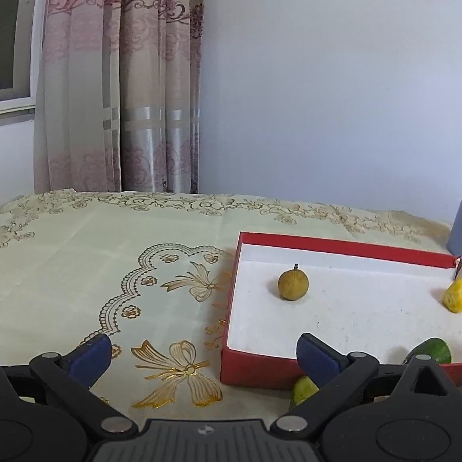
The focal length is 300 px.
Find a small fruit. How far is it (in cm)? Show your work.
Location: (292, 281)
Opposite edges: (279, 293), (306, 275)
Size in the image = sqrt((306 - 279)**2 + (293 - 275)**2) = 32 px
Physical size ~ 3.1 cm
Depth = focal length * physical size / size in the image = 300 * 3.1 / 32 = 29.1 cm
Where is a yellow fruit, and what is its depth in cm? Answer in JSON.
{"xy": [456, 297], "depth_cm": 24.4}
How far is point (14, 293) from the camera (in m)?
0.277
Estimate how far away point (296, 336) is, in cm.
23.5
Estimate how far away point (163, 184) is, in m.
1.037
